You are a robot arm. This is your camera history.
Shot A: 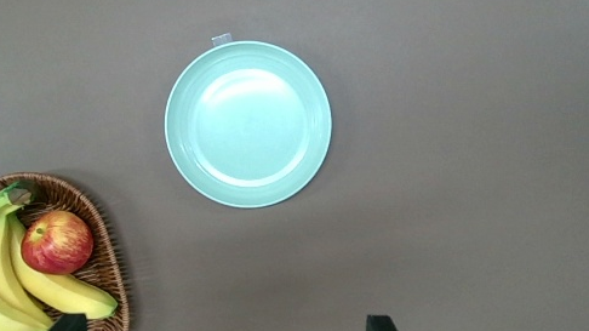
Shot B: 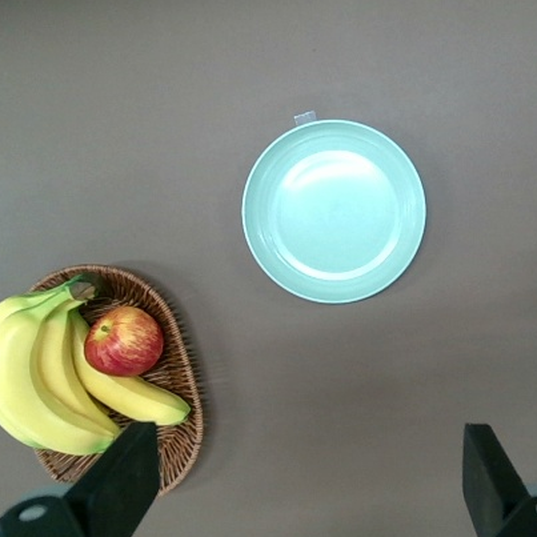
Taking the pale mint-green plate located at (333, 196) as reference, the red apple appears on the left side in the photo.
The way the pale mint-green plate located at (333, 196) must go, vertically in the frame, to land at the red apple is down.
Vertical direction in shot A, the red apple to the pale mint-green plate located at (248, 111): up.
